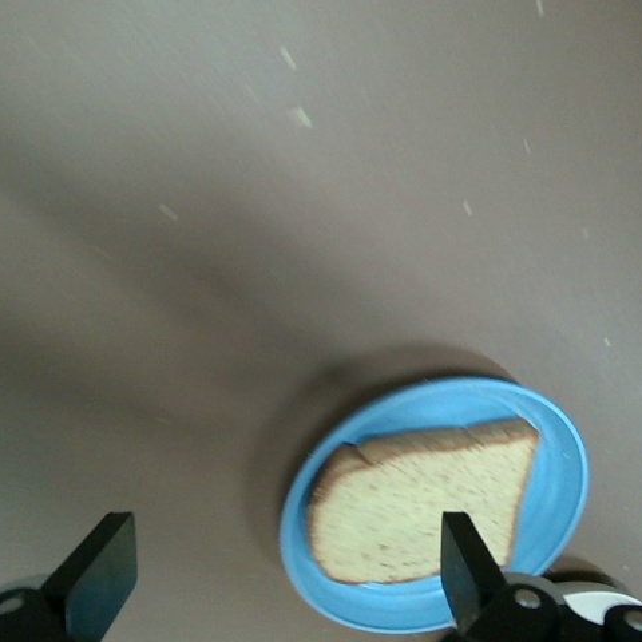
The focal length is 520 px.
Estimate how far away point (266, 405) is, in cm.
28.7
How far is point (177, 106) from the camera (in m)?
0.22
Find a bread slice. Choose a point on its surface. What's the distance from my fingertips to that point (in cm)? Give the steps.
Where the fingertips would meet: at (290, 522), depth ≈ 16.4 cm
Bread slice: at (381, 491), depth ≈ 29.5 cm
Ahead = object depth - fingertip depth = 29.5 - 16.4 = 13.1 cm
Right of the fingertips ≈ 4.4 cm
Down from the fingertips ≈ 3.2 cm
Straight-line distance = √(ahead² + right² + down²) = √(13.1² + 4.4² + 3.2²) = 14.2 cm
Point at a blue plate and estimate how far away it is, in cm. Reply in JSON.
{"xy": [412, 607], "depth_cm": 34.6}
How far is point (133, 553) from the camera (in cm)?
15.1
